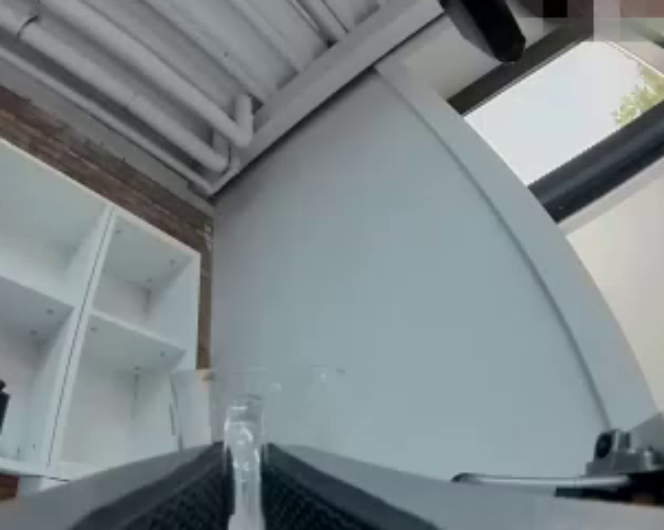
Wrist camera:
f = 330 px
(1) Camera distance of the white shelf seen at <3, 302>? Report lengths in inches. Answer in a sentence.
Solution: The distance between the camera and the white shelf seen at <3, 302> comes out to 17.5 in.
(2) Now find how far the surface at <146, 440> is from the white shelf seen at <3, 302>. Report lengths in inches. Answer in a sentence.
Solution: The distance from the white shelf seen at <3, 302> to the surface at <146, 440> is 18.3 in.
(3) How far off is the surface at <122, 227> from whoever took this picture? Report lengths in inches. Answer in a sentence.
Solution: The distance from the camera to the surface at <122, 227> is 29.5 in.
(4) ok so the surface at <203, 108> and the surface at <368, 73>, which one is further away from the camera in this shot
Answer in a sentence.
Solution: Comparing how far the surface at <203, 108> and the surface at <368, 73> are from the camera, the farther is the surface at <368, 73>.
(5) The surface at <370, 144> closer than the surface at <146, 440>? Answer yes or no.
Solution: no
(6) What's the camera depth reading for the surface at <139, 117>? Report lengths in inches. Answer in a sentence.
Solution: From the viewpoint of this photo, the surface at <139, 117> is 42.6 in away.
